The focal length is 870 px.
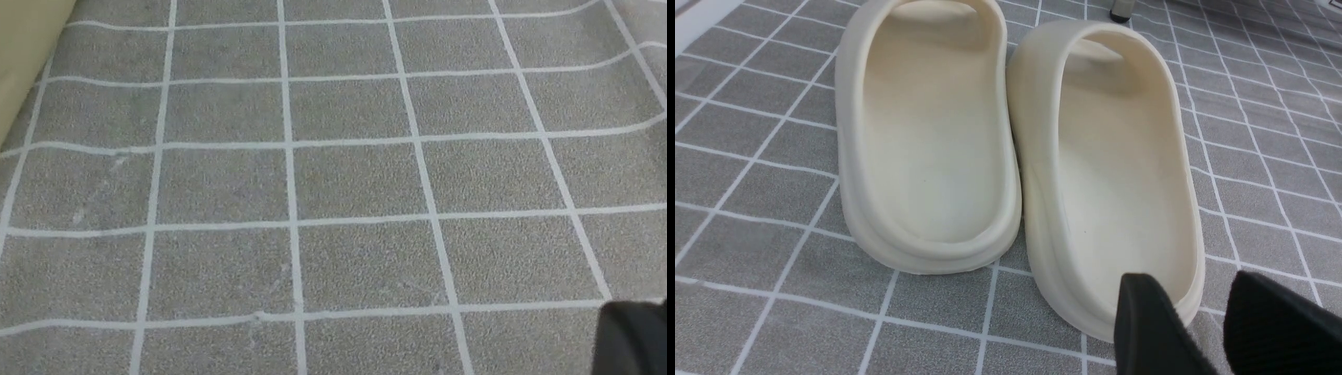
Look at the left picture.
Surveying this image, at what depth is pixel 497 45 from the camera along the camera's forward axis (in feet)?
1.197

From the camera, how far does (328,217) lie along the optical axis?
29.2 cm

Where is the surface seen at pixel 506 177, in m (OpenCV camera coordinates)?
(0.060, -0.004, 0.308)

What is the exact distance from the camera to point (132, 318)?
0.854ft

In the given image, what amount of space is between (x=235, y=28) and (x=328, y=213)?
0.378 ft

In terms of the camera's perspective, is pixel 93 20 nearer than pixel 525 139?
No

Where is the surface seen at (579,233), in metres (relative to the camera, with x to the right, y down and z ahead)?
(0.081, 0.015, 0.289)

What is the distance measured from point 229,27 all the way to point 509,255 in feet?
0.534

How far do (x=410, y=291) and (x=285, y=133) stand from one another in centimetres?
8.5

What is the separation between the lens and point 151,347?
253mm

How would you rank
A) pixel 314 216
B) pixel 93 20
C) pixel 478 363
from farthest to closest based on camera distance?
pixel 93 20 > pixel 314 216 > pixel 478 363

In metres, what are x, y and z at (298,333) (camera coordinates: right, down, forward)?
(-0.010, 0.043, 0.257)

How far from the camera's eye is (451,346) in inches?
10.06

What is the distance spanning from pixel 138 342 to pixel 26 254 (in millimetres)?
53

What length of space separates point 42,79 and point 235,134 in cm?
8.3

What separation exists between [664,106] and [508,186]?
0.074 metres

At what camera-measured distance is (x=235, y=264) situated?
0.909ft

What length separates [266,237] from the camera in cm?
28.5

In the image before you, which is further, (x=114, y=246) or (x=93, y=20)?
(x=93, y=20)

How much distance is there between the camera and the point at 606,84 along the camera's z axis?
1.134ft

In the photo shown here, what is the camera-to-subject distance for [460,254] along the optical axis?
281mm

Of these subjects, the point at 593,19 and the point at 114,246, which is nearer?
the point at 114,246

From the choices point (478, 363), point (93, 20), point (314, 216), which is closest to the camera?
point (478, 363)
